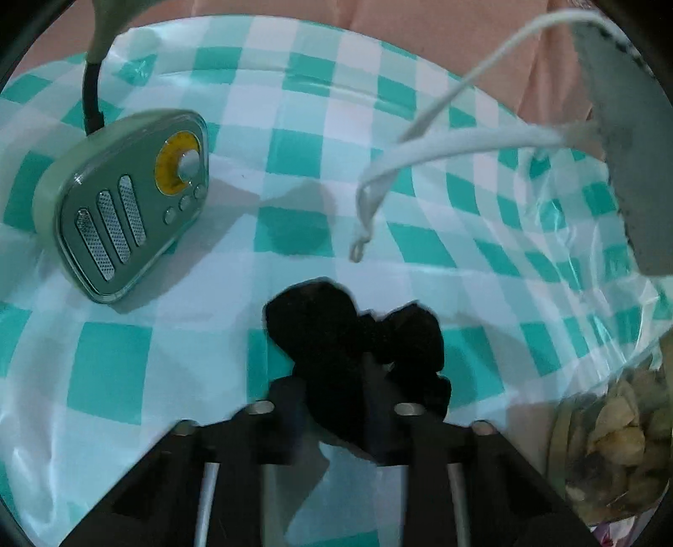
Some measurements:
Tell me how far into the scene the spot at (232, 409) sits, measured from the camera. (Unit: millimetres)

Estimated at 105 millimetres.

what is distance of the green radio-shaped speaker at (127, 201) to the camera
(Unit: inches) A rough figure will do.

About 4 inches.

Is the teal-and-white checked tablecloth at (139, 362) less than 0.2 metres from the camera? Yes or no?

yes

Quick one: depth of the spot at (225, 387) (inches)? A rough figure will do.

Looks like 4 inches.

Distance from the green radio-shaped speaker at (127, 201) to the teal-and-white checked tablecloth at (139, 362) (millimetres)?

Roughly 83 millimetres.

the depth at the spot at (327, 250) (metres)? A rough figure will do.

The depth is 0.18 metres.

